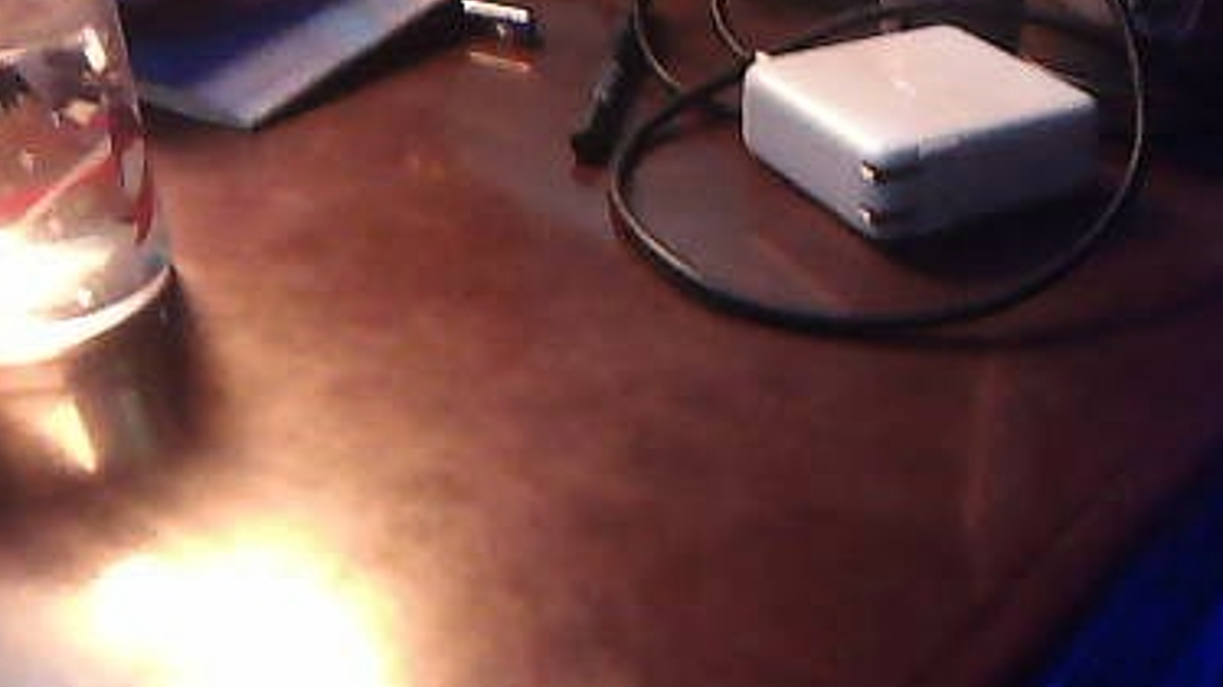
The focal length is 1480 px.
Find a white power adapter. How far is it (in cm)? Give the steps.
Position in the image: (913, 129)
Endpoints: (764, 160), (1089, 100)
Size in the image = √((1089 − 764)² + (160 − 100)²) = 330 px
Real size ≈ 9.5 cm
Depth = focal length × real size ÷ size in the image = 1480 × 9.5 ÷ 330 = 42.6 cm
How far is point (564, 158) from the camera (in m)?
0.452
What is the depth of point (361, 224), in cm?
41.4
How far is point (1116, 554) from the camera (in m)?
0.307
